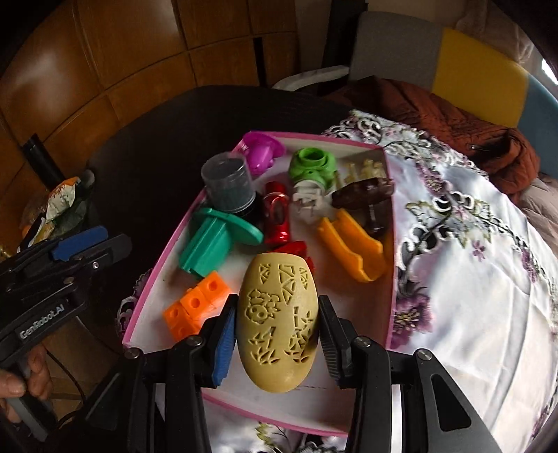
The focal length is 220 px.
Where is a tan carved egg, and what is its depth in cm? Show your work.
Position in the image: (278, 301)
Endpoints: (236, 322), (317, 322)
Size in pixels = 317 - 236 = 81 px
True size ≈ 3.9 cm
Depth = focal length × true size / size in pixels = 220 × 3.9 / 81 = 10.6 cm
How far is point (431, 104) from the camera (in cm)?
44.4
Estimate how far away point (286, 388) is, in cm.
8.9
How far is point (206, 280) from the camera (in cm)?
16.2
